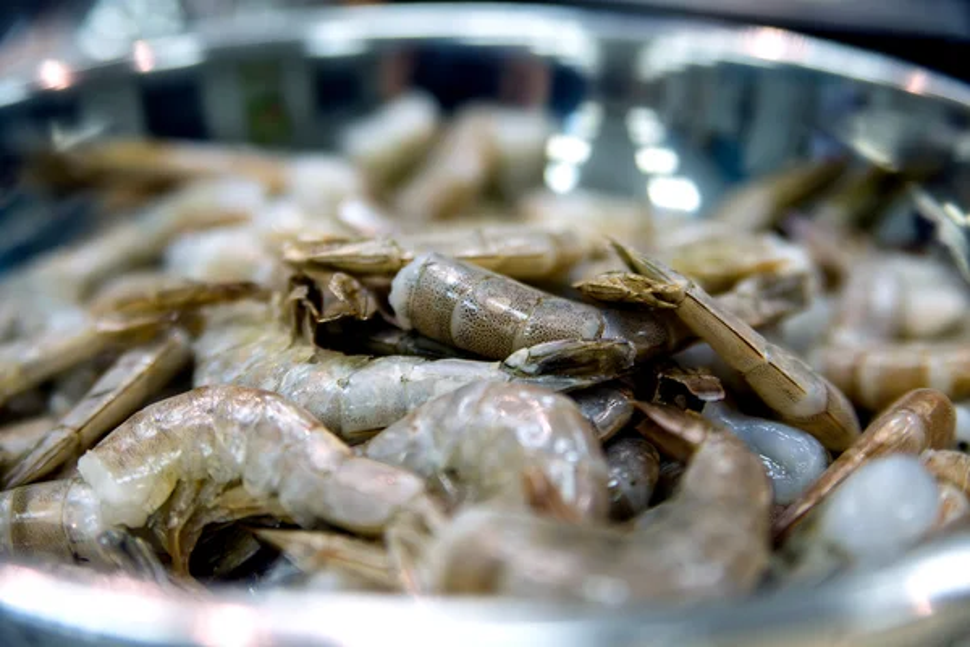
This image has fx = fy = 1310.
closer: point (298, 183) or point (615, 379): Point (615, 379)
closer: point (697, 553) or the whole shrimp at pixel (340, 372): Point (697, 553)
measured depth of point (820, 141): 40.3 cm
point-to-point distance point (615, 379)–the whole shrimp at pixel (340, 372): 5.9 cm
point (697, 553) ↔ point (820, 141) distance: 21.1 cm
